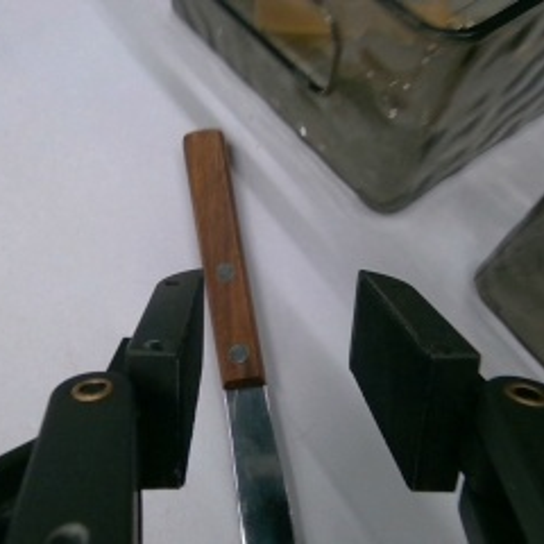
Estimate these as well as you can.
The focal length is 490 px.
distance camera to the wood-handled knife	13.5 centimetres
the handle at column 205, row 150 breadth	1.4 centimetres
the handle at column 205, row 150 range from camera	18.2 centimetres
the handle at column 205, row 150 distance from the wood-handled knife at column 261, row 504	11.9 centimetres
